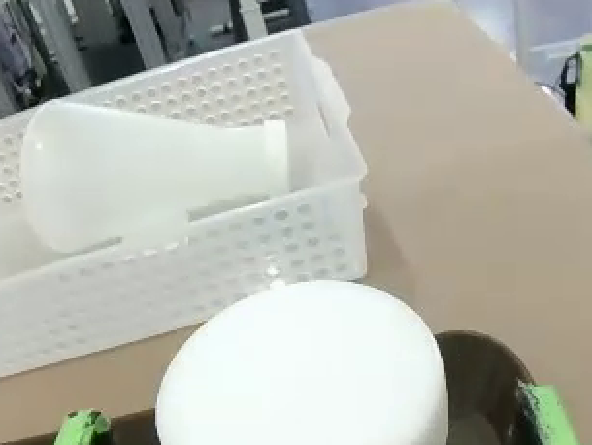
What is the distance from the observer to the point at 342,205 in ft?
1.141

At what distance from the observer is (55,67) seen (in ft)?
7.255

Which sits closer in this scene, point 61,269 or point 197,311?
point 61,269

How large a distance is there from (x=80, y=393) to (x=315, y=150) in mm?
222

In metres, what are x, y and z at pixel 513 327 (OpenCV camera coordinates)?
(0.108, 0.051, 0.336)

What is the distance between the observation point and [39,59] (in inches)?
87.92

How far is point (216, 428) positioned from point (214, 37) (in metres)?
2.949

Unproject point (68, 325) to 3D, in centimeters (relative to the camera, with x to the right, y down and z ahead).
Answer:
(-12.4, 5.5, 37.0)

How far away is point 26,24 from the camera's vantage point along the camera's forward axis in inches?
83.89

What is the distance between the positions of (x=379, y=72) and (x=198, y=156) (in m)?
0.211

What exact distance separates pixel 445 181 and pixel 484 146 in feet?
0.147

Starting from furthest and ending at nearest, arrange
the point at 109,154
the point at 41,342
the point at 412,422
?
1. the point at 109,154
2. the point at 41,342
3. the point at 412,422

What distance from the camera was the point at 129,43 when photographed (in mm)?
2547

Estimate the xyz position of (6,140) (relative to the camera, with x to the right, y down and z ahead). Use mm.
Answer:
(-219, -63, 504)

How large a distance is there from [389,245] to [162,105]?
0.209 meters

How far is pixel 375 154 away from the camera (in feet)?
1.590

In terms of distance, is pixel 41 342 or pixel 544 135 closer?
pixel 41 342

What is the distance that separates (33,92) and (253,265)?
2.165 metres

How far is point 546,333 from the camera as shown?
1.078 ft

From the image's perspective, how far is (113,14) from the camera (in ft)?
8.499

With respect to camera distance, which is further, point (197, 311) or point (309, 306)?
point (197, 311)

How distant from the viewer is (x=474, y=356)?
29.6 centimetres

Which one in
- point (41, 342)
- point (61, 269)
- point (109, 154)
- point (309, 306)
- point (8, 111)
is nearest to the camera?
point (309, 306)
